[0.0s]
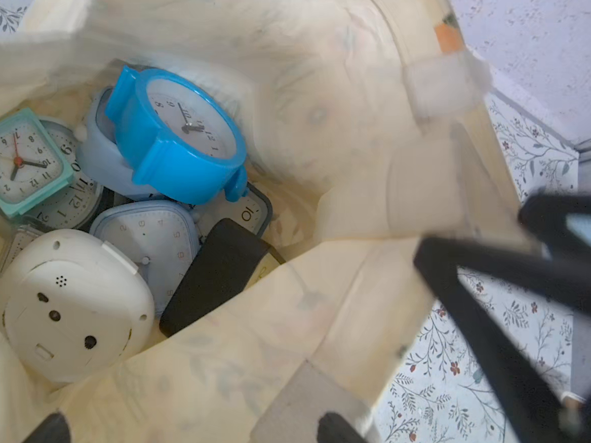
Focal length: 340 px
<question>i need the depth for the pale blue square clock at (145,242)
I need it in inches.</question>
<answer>9.5 in</answer>
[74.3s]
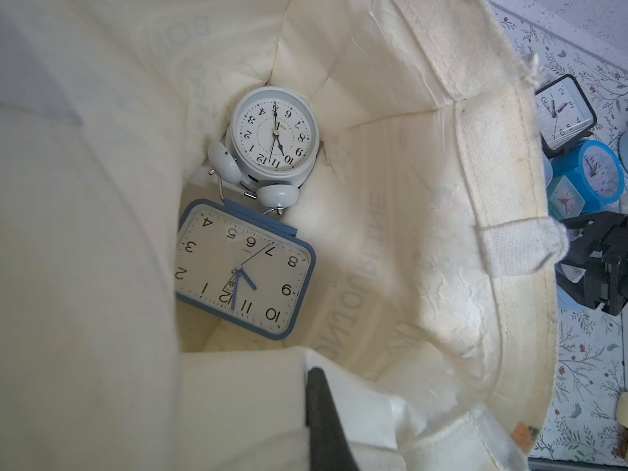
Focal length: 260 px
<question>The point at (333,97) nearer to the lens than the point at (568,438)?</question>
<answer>Yep</answer>
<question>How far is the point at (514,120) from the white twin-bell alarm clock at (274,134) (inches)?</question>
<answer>8.4 in</answer>
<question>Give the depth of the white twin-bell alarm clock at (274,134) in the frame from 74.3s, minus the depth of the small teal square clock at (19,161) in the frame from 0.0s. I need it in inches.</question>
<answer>3.0 in</answer>
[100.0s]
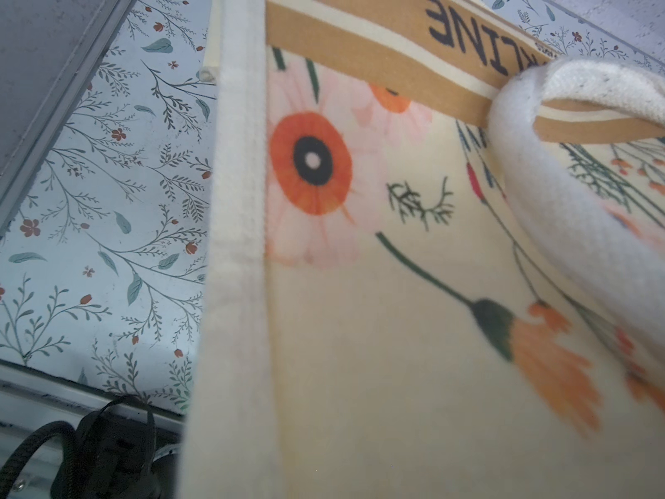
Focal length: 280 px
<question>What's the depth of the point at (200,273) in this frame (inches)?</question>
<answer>11.6 in</answer>
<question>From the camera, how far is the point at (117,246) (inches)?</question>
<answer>11.1 in</answer>
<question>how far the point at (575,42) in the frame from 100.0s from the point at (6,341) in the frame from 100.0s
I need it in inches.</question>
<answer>32.5 in</answer>
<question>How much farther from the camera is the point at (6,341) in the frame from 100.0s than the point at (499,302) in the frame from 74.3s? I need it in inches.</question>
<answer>2.8 in</answer>
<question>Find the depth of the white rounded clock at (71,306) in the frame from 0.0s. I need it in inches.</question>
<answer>7.3 in</answer>
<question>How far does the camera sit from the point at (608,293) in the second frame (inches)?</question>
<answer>12.0 in</answer>
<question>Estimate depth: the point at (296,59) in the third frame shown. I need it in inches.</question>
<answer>3.6 in</answer>
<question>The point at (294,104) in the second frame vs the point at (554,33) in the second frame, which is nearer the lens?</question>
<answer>The point at (294,104) in the second frame</answer>
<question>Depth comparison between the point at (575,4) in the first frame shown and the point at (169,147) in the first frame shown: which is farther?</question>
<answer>The point at (575,4) in the first frame shown</answer>
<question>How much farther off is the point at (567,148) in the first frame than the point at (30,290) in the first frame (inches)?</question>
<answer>25.3 in</answer>
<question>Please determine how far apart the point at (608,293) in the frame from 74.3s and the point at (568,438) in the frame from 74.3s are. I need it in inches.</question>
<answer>9.6 in</answer>
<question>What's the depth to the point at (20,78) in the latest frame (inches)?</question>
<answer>11.6 in</answer>
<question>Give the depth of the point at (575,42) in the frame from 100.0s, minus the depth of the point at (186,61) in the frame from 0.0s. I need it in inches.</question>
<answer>9.1 in</answer>
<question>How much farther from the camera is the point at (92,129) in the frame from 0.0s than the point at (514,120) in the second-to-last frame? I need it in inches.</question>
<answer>3.0 in</answer>
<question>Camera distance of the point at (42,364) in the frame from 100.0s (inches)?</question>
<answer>10.0 in</answer>
